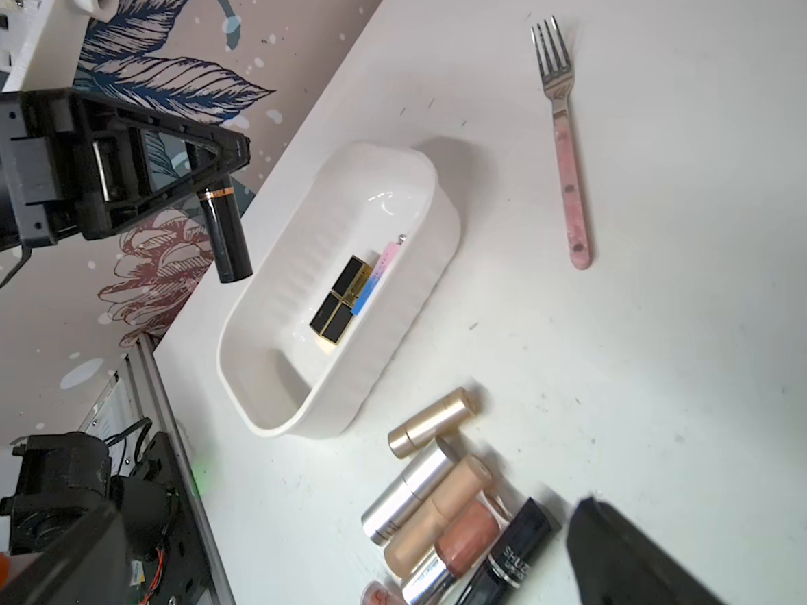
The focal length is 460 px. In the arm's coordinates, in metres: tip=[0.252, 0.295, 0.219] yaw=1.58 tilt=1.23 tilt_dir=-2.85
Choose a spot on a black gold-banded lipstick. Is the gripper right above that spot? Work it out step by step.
Black gold-banded lipstick: at (227, 240)
Where the gripper would land: (615, 601)
Error right in the picture ≈ -0.109 m
Error up in the picture ≈ 0.148 m
Picture right, in the arm's axes = (cos(yaw), sin(yaw)) = (cos(1.58), sin(1.58)) = (-0.009, 1.000)
Picture up, in the arm's axes = (-sin(yaw), cos(yaw)) = (-1.000, -0.009)
Move = error right × picture right + error up × picture up = -0.109 × (-0.009, 1.000) + 0.148 × (-1.000, -0.009) = (-0.147, -0.110) m
Target = tip + move = (0.252, 0.295) + (-0.147, -0.110) = (0.105, 0.185) m
Length of the move = √((-0.147)² + (-0.110)²) = 0.184 m
Lined up (within 0.02 m)? 0.184 ≥ 0.02, so no
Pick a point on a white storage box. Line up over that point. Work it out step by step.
White storage box: at (406, 317)
Where the gripper would land: (615, 601)
Error right in the picture ≈ -0.092 m
Error up in the picture ≈ 0.175 m
Picture right, in the arm's axes = (cos(yaw), sin(yaw)) = (cos(1.58), sin(1.58)) = (-0.009, 1.000)
Picture up, in the arm's axes = (-sin(yaw), cos(yaw)) = (-1.000, -0.009)
Move = error right × picture right + error up × picture up = -0.092 × (-0.009, 1.000) + 0.175 × (-1.000, -0.009) = (-0.174, -0.094) m
Target = tip + move = (0.252, 0.295) + (-0.174, -0.094) = (0.078, 0.201) m
Length of the move = √((-0.174)² + (-0.094)²) = 0.198 m
Already lined up (within 0.02 m)? 0.198 ≥ 0.02, so no
